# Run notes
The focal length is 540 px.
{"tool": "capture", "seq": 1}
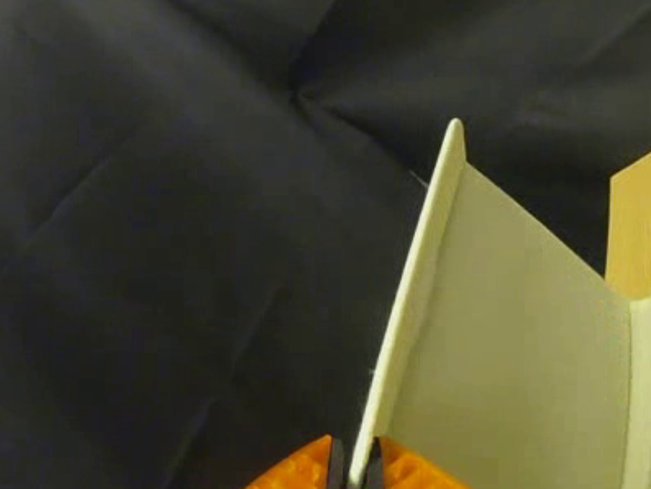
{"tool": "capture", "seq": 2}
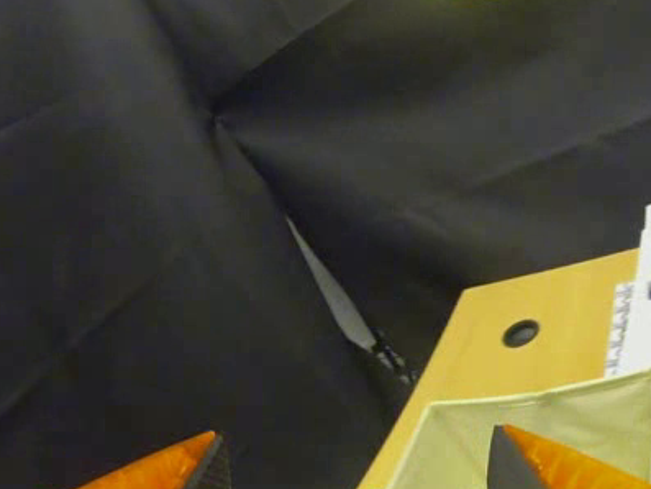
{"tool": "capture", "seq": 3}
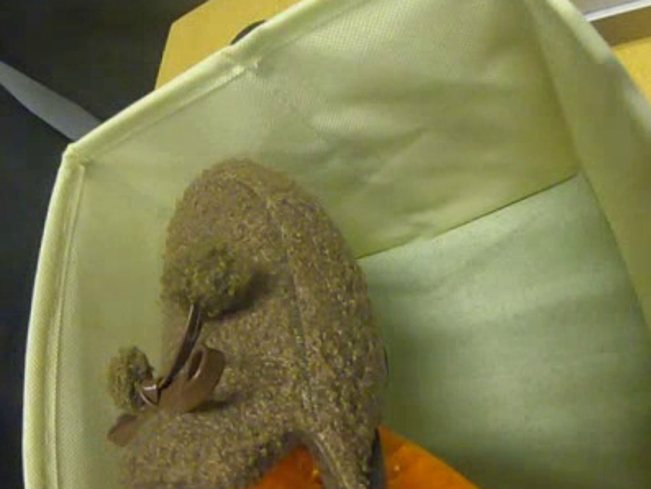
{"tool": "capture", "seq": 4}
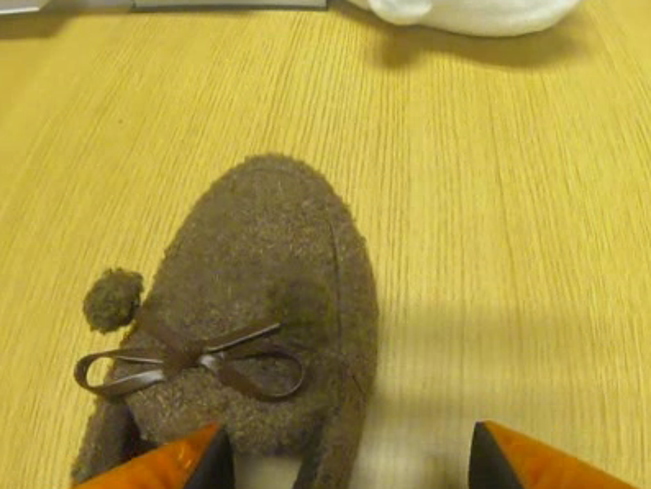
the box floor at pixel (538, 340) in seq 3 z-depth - 0.23 m.
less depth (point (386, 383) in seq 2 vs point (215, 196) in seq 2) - Point (215, 196) in seq 2.
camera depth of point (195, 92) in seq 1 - 0.86 m.
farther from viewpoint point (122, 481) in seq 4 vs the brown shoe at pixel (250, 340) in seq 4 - The brown shoe at pixel (250, 340) in seq 4.
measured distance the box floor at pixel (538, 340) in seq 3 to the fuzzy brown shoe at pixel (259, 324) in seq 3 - 0.15 m.
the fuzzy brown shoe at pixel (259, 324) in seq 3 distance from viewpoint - 0.14 m.
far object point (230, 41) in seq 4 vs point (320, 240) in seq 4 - Point (230, 41) in seq 4.
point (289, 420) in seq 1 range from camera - 0.72 m.
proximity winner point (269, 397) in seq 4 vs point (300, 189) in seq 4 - Point (269, 397) in seq 4.
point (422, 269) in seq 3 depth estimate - 0.27 m.
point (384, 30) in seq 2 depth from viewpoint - 0.77 m.
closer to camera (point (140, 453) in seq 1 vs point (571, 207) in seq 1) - Point (140, 453) in seq 1.
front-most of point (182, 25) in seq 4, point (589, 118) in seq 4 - Point (589, 118) in seq 4.
